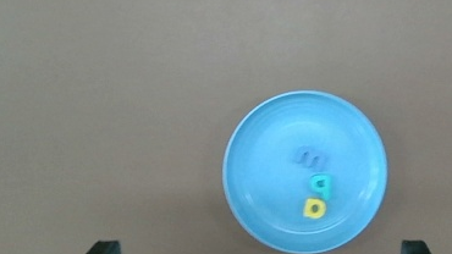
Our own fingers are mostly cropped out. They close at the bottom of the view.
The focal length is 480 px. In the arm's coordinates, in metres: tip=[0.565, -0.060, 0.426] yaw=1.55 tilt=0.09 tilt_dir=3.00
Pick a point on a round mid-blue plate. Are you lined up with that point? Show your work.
Round mid-blue plate: pixel (258, 195)
Going straight down, the gripper lands at: (281, 122)
Offset right in the image ≈ -0.030 m
Offset up in the image ≈ -0.091 m
Image right, in the arm's axes = (cos(yaw), sin(yaw)) = (cos(1.55), sin(1.55)) = (0.021, 1.000)
Image up, in the arm's axes = (-sin(yaw), cos(yaw)) = (-1.000, 0.021)
Move = offset right × image right + offset up × image up = -0.030 × (0.021, 1.000) + (-0.091) × (-1.000, 0.021) = (0.090, -0.032) m
Goal = tip + move = (0.565, -0.060) + (0.090, -0.032) = (0.655, -0.092) m
Distance to move = √(0.090² + (-0.032)²) = 0.096 m
Lined up (within 0.02 m)? 0.096 ≥ 0.02, so no
